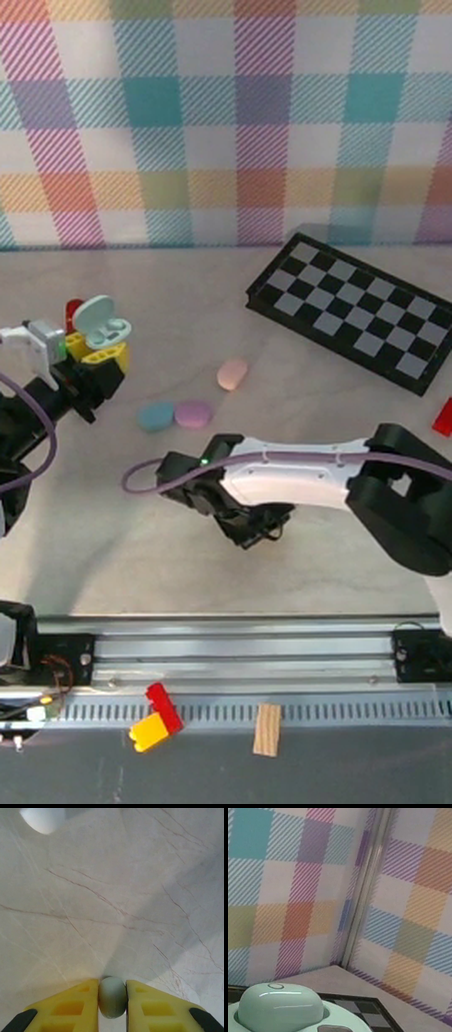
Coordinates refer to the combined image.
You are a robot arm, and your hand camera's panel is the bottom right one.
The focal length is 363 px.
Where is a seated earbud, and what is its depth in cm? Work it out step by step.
Location: (280, 1005)
Endpoints: (237, 1009), (323, 1009)
Apparent size = 323 − 237 = 86 px
Real size ≈ 2.1 cm
Depth = focal length × real size / apparent size = 363 × 2.1 / 86 = 8.9 cm
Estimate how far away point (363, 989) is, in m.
0.84
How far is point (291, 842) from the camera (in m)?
0.71
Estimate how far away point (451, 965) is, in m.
0.83
